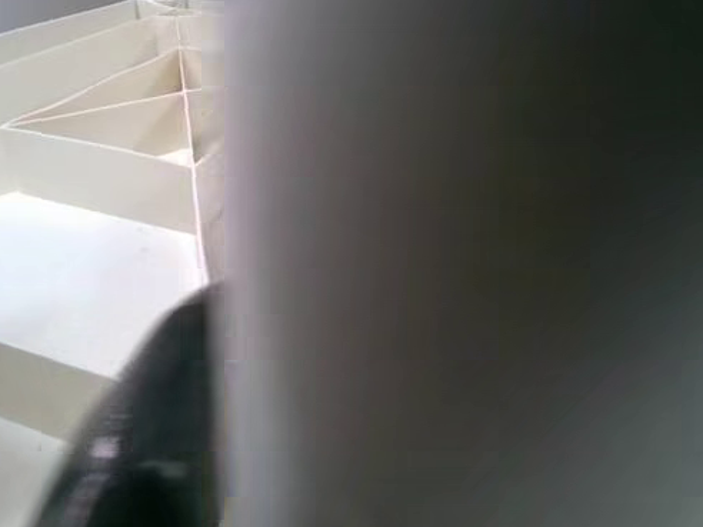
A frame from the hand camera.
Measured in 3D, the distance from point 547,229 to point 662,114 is 0.6 in.
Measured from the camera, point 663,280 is 2.6 in away.
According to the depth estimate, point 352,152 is 3.0 in from the camera.
